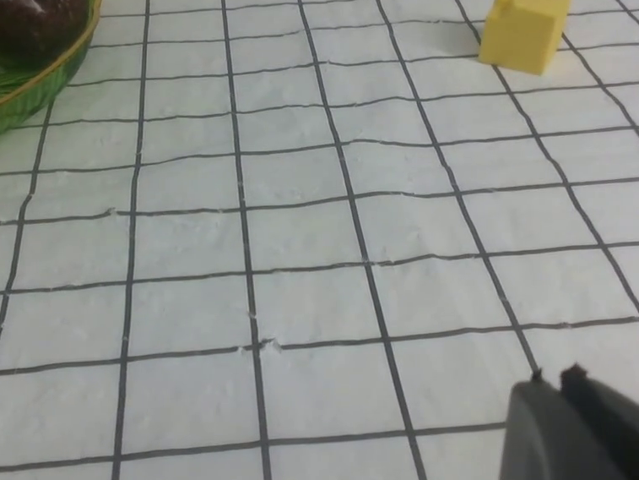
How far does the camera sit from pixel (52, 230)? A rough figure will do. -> 333 mm
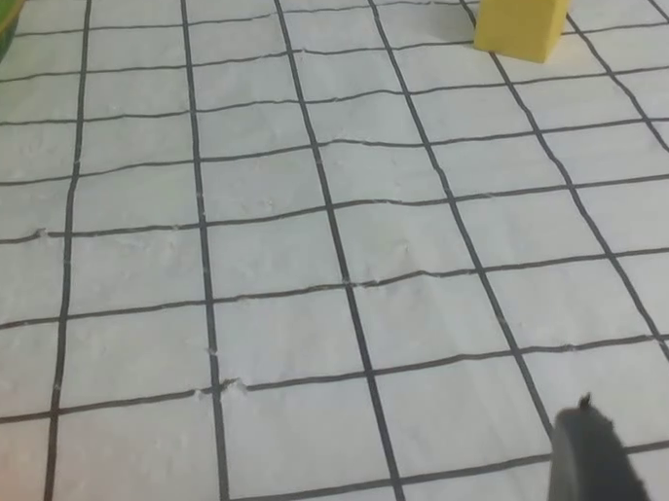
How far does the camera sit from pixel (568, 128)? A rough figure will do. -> 400 mm
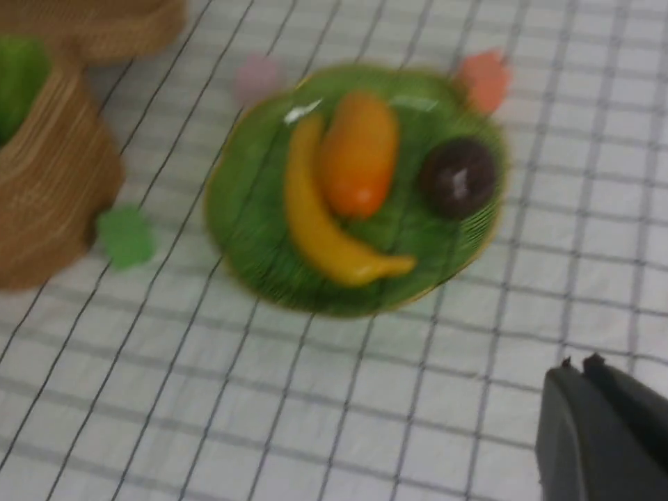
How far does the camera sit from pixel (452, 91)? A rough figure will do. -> 564 mm
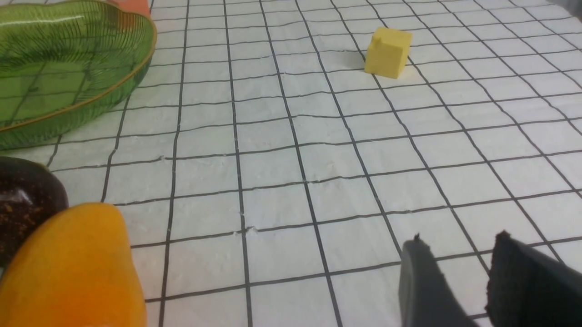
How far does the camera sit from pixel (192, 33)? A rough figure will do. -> 496 mm
